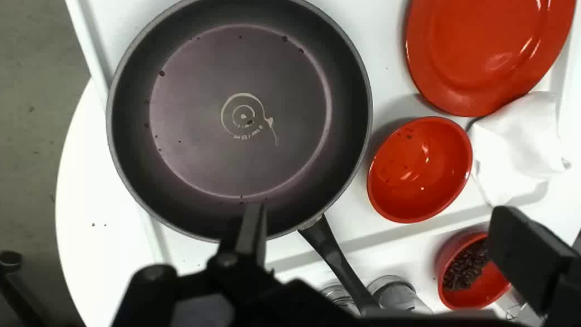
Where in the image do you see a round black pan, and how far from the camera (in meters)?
[243,156], 0.556 meters

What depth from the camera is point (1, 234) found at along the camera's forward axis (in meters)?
1.315

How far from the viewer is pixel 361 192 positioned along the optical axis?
0.624 metres

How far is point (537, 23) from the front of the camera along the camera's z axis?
22.91 inches

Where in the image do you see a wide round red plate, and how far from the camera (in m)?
(485, 34), 0.570 m

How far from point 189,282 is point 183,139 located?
0.438 metres

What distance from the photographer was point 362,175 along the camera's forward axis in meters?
0.613

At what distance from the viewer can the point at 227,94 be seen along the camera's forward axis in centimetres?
52.0

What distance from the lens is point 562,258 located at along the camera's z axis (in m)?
0.112

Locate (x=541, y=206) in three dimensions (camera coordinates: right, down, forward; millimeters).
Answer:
(455, 78, 727)

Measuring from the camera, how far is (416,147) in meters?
0.612

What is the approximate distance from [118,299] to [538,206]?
2.357 ft

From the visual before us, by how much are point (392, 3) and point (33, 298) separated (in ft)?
4.957

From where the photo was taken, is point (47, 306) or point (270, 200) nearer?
point (270, 200)

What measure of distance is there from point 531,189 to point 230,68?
0.551 metres

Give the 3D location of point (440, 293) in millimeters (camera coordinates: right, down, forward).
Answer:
(258, 225, 692)

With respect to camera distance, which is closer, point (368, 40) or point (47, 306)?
point (368, 40)

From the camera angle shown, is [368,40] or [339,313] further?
[368,40]

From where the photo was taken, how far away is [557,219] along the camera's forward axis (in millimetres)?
752
